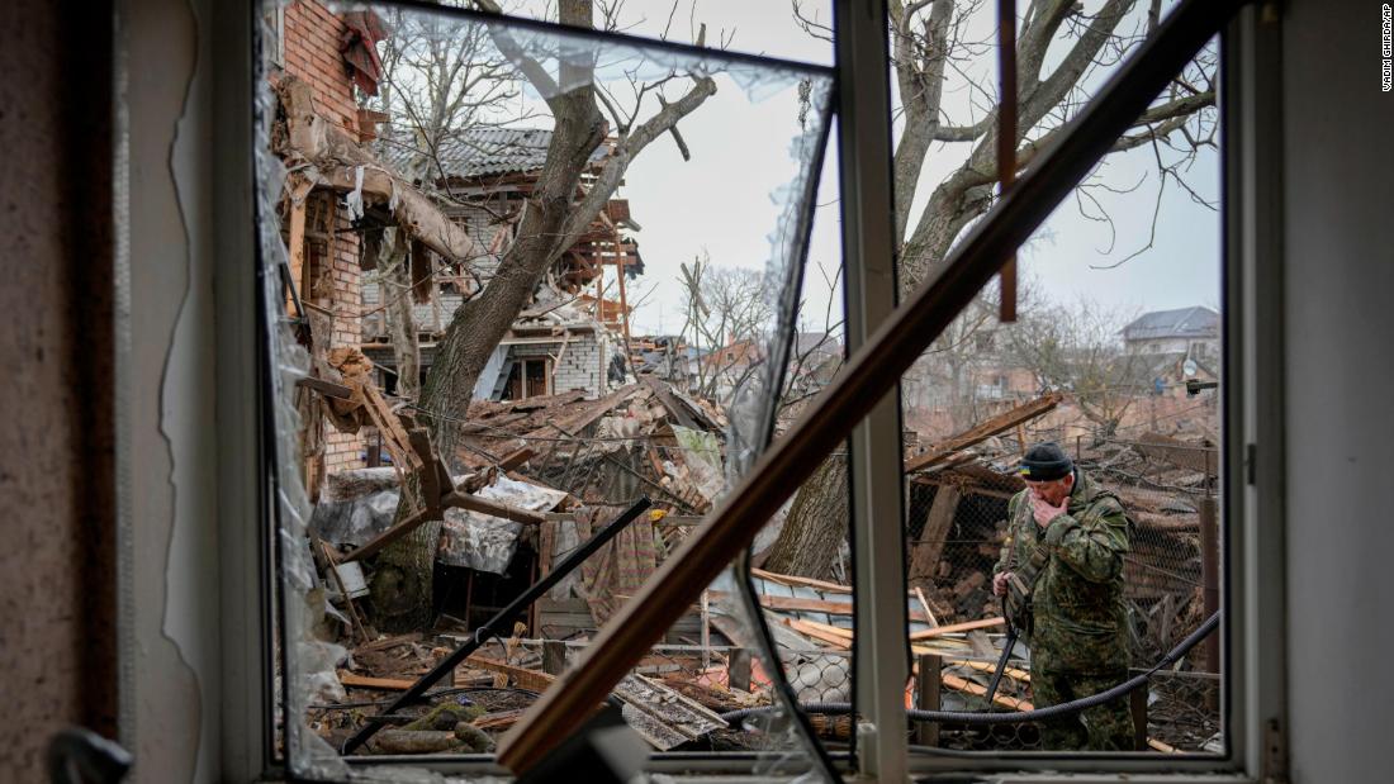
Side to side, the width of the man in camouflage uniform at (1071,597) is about 0.5 metres.
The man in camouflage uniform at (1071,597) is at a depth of 3.6 metres.
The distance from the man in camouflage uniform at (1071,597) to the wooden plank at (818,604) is 1.4 metres.
